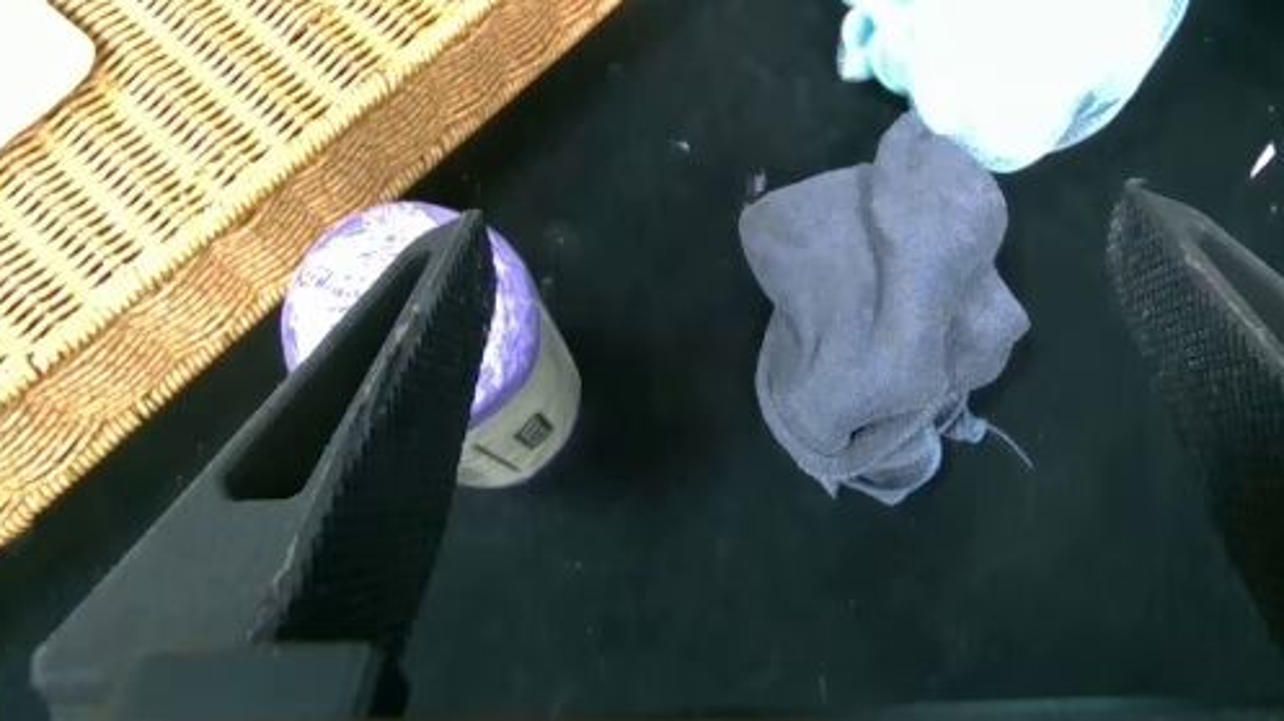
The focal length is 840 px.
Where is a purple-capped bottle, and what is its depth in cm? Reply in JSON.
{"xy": [528, 391], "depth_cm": 21.9}
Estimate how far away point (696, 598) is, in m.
0.287
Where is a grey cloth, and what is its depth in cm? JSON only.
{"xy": [871, 241], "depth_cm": 28.7}
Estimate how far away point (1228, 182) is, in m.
0.367
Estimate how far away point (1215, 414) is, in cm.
9.5
